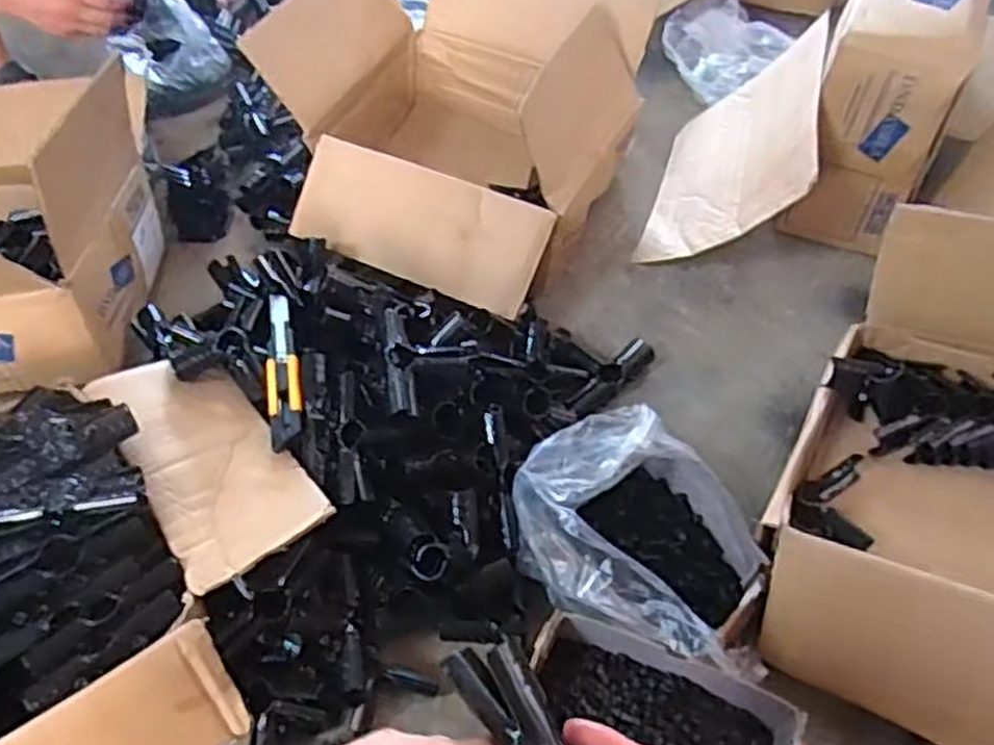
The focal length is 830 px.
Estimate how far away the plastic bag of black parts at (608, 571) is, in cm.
76.4
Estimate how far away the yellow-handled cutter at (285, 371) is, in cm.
83.9
